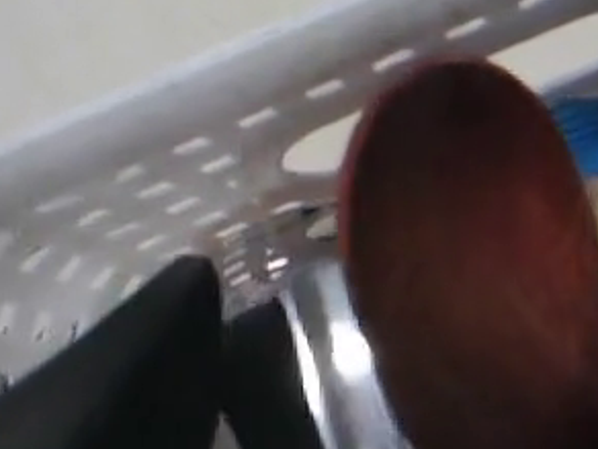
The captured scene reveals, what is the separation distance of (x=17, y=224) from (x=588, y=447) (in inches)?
2.89

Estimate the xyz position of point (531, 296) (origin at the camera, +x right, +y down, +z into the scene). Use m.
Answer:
(0.024, 0.007, 0.104)

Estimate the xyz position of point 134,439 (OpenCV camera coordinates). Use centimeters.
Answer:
(-1.4, 1.8, 9.3)

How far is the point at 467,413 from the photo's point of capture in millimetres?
101

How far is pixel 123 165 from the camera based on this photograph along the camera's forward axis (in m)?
0.129

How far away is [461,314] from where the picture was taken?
10.2 cm

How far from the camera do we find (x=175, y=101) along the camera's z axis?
0.405ft

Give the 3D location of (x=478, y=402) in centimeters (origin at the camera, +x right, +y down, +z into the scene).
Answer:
(1.8, 1.7, 10.2)

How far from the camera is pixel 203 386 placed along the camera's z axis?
0.115 metres

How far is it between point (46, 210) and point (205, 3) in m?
0.102

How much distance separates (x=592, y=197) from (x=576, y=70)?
0.293 ft

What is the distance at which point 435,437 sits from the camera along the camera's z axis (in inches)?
3.94

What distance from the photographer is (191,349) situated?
0.354ft

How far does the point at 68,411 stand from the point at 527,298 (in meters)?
0.046

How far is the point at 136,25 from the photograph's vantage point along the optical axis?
0.227 metres

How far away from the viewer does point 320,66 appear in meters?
0.120
